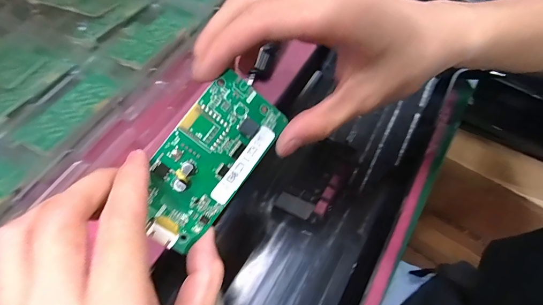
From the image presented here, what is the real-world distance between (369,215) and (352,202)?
0.019 m

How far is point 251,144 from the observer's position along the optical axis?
0.184 m

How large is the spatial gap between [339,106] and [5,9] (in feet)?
1.296

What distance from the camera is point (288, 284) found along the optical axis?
0.258m

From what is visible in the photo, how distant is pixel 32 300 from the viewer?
0.110 metres

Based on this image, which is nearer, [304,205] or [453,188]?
[304,205]

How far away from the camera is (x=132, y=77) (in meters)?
0.325

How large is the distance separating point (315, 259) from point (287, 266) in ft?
0.078

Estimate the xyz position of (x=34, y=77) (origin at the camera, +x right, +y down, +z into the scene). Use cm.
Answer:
(-22.8, -7.2, 31.4)

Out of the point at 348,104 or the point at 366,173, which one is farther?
the point at 366,173

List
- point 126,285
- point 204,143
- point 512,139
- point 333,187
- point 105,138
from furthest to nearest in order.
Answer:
point 512,139
point 333,187
point 105,138
point 204,143
point 126,285

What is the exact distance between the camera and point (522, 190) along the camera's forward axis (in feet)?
1.928

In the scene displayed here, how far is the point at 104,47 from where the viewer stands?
13.39 inches

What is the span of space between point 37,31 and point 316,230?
1.152 feet

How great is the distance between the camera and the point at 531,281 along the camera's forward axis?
0.936 feet

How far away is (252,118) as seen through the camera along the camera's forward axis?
0.602 feet

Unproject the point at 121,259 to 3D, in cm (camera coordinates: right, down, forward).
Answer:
(-5.4, 3.9, 11.7)

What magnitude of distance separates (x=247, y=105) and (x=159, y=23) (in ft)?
0.789

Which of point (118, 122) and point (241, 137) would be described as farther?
point (118, 122)

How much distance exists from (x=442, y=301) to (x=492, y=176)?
331 mm

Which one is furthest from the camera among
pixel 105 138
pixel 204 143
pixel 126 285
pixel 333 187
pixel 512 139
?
pixel 512 139

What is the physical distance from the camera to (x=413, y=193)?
30.4 cm

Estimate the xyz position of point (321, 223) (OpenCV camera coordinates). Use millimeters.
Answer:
(43, 62, 281)
